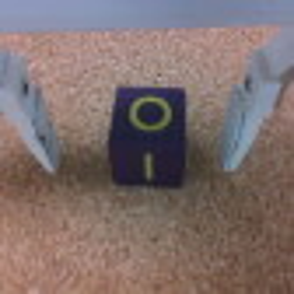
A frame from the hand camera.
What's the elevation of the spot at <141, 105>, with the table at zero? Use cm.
It's 3.6 cm up.
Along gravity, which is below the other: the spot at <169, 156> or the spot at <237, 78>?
It's the spot at <237, 78>.
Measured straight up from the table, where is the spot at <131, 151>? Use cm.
It's 3.0 cm up.
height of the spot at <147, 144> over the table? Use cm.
It's 3.4 cm up.
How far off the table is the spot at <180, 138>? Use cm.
Its height is 3.5 cm.
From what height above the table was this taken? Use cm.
The camera is at 15.8 cm.
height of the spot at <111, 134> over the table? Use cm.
Its height is 3.5 cm.
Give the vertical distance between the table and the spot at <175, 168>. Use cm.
Its height is 1.9 cm.
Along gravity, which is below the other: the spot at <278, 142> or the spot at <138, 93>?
It's the spot at <278, 142>.
